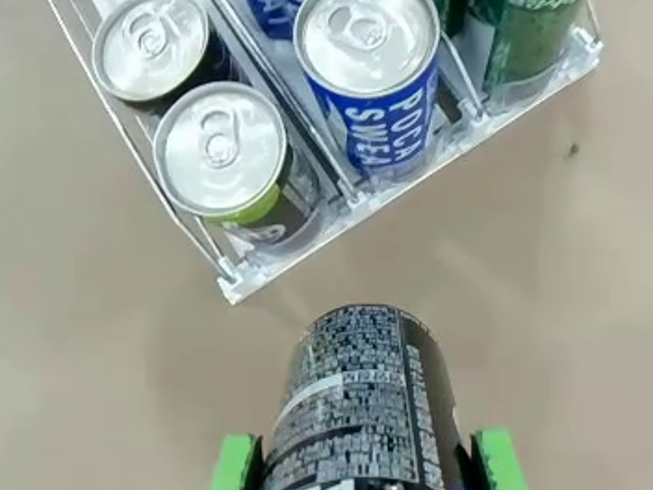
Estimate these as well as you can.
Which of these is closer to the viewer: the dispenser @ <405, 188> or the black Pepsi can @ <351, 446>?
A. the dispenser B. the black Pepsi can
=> B.
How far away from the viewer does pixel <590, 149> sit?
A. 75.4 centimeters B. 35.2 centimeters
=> B.
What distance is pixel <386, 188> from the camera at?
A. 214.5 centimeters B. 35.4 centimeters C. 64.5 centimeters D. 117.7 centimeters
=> B.
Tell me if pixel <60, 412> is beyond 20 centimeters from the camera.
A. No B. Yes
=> B.
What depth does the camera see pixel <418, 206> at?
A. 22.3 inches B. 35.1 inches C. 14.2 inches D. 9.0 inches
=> C.
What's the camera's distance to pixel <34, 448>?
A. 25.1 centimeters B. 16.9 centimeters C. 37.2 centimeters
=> C.
